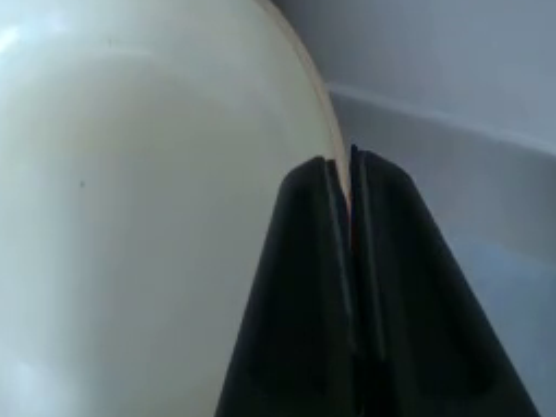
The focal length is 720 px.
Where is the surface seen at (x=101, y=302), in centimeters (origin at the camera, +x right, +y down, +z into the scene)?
(-4.1, 2.2, 16.6)

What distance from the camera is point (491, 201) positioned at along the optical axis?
2.363 ft

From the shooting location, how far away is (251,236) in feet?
0.505

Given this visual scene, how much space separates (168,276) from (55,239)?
31 mm

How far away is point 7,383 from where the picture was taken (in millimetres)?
167

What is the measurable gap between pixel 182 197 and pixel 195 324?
0.028m

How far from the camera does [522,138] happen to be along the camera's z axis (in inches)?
19.07

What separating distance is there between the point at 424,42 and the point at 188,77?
37.8cm

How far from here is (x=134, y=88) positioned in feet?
0.535

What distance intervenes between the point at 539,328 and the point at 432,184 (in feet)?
0.660

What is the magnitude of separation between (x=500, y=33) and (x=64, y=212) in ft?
1.303

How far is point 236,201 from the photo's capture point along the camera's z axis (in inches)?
6.12

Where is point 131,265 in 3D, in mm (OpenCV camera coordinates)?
(-34, 13, 165)

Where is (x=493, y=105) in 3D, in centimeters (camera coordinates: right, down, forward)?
(15.0, -7.1, 48.8)

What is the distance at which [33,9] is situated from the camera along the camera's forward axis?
0.161 meters

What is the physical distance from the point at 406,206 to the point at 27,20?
106mm

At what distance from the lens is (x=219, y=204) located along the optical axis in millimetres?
157

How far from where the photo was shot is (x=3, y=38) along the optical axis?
16.5cm
